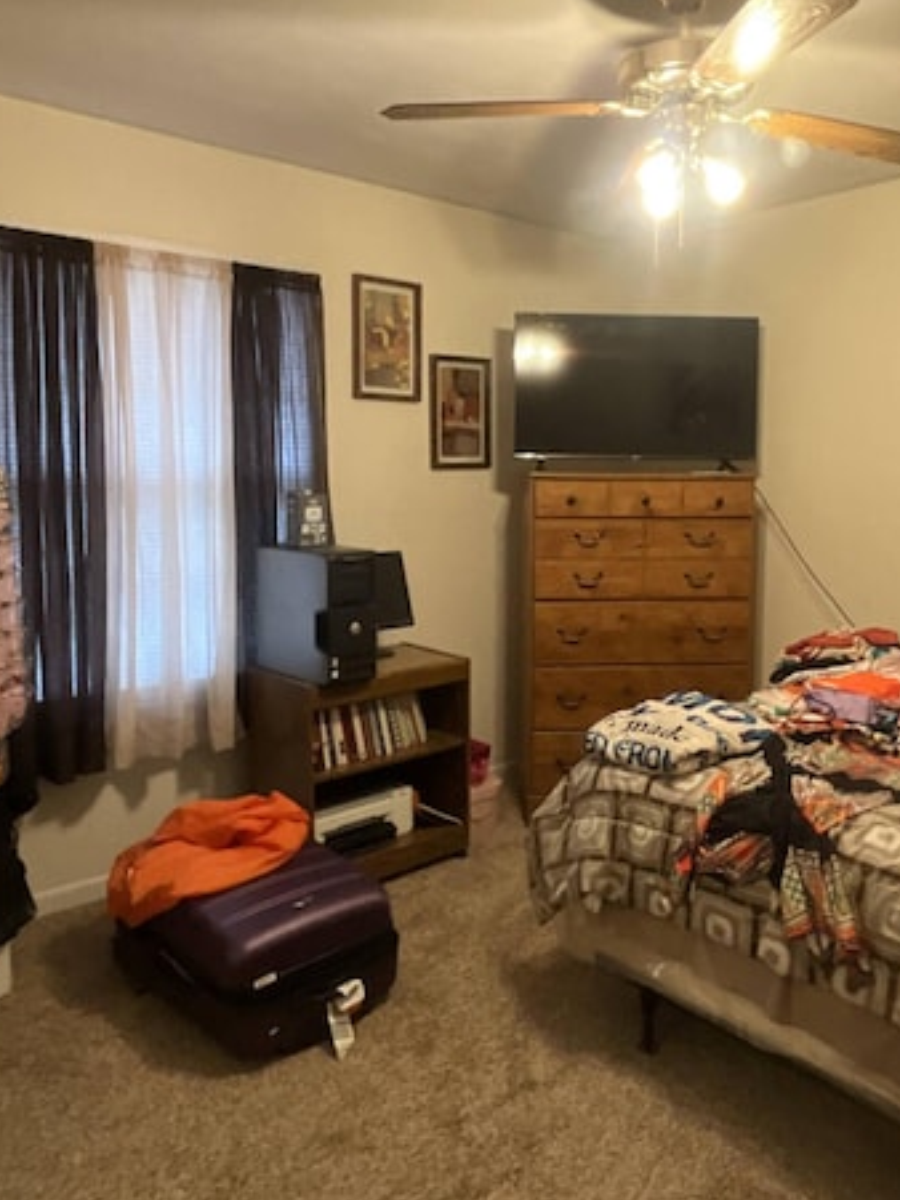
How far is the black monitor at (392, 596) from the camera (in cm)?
331.1
